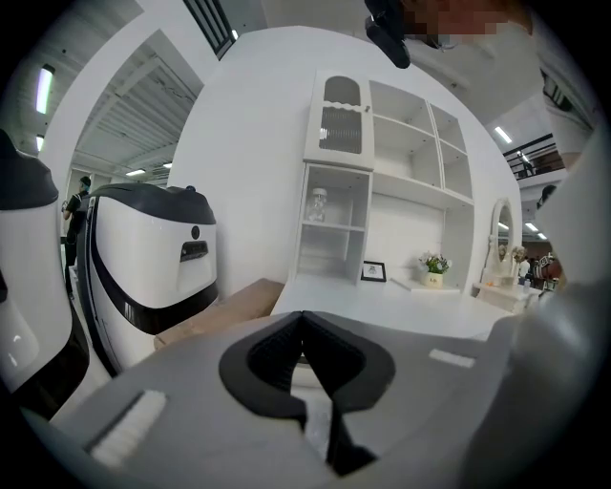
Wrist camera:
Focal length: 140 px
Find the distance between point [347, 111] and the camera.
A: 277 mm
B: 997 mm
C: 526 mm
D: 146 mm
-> C: 526 mm
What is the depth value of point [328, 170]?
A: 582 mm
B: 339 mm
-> A: 582 mm
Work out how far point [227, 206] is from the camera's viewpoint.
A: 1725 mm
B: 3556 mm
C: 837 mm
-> C: 837 mm
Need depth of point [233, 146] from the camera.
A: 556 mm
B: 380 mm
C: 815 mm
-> C: 815 mm
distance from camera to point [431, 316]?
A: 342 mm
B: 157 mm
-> A: 342 mm
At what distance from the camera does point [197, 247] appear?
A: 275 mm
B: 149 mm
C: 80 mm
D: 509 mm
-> D: 509 mm
